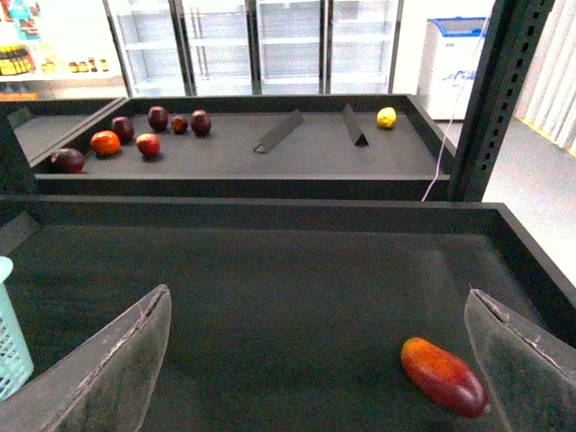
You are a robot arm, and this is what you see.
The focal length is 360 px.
How far does the oblong red-orange fruit at (443, 374) sit from the apple at (148, 143) (millimetres)?
1052
How far from the camera would you say the yellow fruit at (387, 116) is (millimetres)?
1276
Teleop here, how wide is the apple so I can set the jaws (millimetres)?
75
